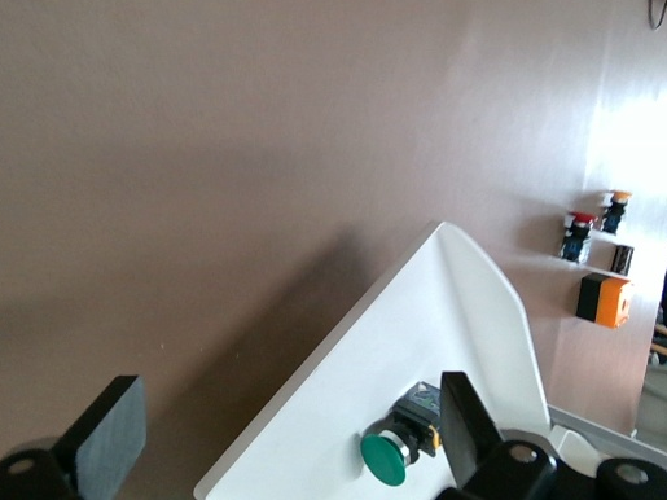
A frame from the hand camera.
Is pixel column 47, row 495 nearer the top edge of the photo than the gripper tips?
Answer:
no
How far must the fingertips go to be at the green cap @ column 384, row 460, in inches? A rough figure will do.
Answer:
9
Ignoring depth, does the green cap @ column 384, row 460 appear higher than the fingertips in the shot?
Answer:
no
